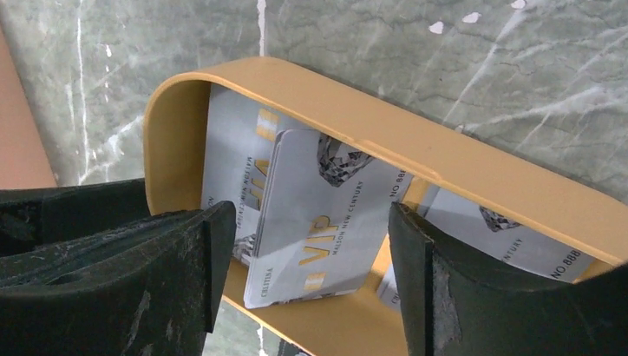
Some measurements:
is the camera less than 16 centimetres away from the orange dish at pixel <437, 154>
Yes or no?

yes

How far away from the viewer does pixel <539, 253> sit?

12.8 centimetres

Along the optical axis, what's the offset from pixel <510, 269> to pixel <410, 275>?

3.2 centimetres

For this image, determine the depth of pixel <88, 119>.

24.0 centimetres

Of pixel <468, 60> and pixel <149, 13>, which one is farther from the camera?

pixel <149, 13>

